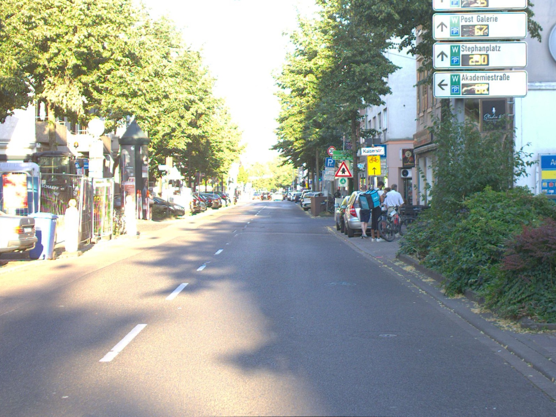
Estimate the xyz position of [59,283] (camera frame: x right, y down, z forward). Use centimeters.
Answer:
(-363, 124, 1984)

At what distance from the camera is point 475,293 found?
16.4m

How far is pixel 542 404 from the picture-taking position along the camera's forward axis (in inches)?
334

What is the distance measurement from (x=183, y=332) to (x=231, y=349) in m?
1.51

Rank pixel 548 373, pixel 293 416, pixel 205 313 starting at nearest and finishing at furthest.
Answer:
pixel 293 416
pixel 548 373
pixel 205 313

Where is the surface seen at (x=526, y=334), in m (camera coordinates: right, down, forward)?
(2.59, 1.31, 12.38)

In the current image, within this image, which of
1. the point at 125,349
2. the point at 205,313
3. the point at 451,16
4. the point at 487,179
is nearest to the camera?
the point at 125,349

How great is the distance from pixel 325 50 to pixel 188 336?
38.0 metres

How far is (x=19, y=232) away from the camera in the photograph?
24884 mm

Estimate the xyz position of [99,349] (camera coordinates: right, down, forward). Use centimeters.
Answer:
(-169, 132, 1128)

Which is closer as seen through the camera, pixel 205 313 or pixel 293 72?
pixel 205 313

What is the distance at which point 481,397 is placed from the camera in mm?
8871

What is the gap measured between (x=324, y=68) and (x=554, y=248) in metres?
36.4

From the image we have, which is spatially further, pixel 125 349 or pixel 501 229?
pixel 501 229

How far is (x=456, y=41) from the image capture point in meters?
25.2

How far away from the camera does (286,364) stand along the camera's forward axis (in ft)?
33.9

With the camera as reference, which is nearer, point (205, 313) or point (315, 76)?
point (205, 313)

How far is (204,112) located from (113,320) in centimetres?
5189

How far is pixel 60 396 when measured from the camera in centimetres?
884

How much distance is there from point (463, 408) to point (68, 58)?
107 feet

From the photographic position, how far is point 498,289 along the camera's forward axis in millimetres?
15372

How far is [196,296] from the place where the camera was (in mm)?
16824

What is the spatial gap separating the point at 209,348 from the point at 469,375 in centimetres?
276
